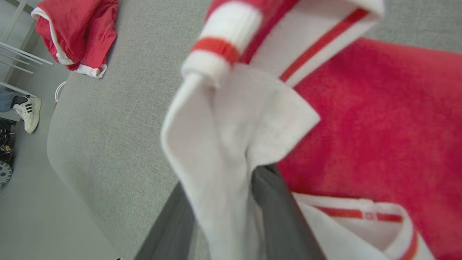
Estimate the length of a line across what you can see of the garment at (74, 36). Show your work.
Real size ≈ 12.1 cm
Endpoints: (49, 51), (116, 12)
Apparent size = √((116 - 49)² + (51 - 12)²) = 78 px
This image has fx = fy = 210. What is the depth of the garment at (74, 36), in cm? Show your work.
Distance = focal length × real size / apparent size = 210 × 12.1 / 78 = 32.6 cm
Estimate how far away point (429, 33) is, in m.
0.12
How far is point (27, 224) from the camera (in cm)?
118.4
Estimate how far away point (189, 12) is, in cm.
26.1
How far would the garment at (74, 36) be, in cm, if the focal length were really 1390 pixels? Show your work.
Distance = focal length × real size / apparent size = 1390 × 12.1 / 78 = 215.6 cm
